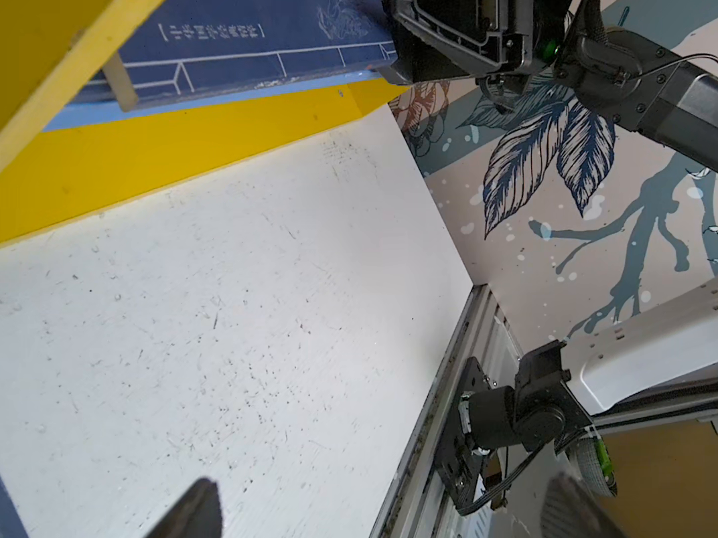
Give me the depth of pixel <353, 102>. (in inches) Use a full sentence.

The distance between the lens and pixel <353, 102> is 23.2 inches.

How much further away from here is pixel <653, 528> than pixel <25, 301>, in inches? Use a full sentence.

Along the optical axis, pixel <653, 528> is offset behind pixel <25, 301> by 28.1 inches.

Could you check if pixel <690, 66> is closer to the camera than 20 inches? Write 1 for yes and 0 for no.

1

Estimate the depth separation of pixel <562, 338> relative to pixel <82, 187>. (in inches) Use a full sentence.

From the viewpoint, pixel <562, 338> is farther than pixel <82, 187> by approximately 21.4 inches.

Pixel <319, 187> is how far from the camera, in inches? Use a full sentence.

The distance from the camera to pixel <319, 187> comes out to 18.9 inches.

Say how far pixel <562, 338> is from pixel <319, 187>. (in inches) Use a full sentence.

Measured point to point, pixel <562, 338> and pixel <319, 187> are 22.1 inches apart.

